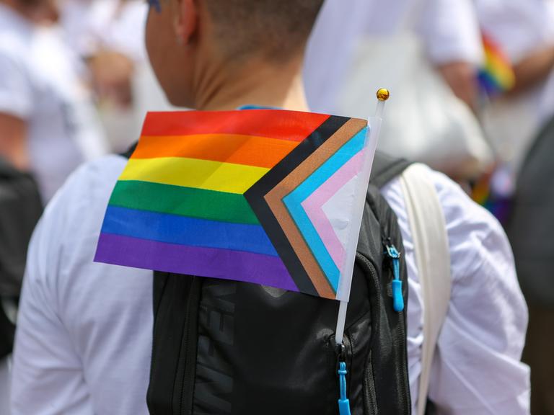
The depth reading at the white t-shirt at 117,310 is 93 centimetres.
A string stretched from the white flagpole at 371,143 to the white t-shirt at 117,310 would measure 29 centimetres.
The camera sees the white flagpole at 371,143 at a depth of 84 centimetres.
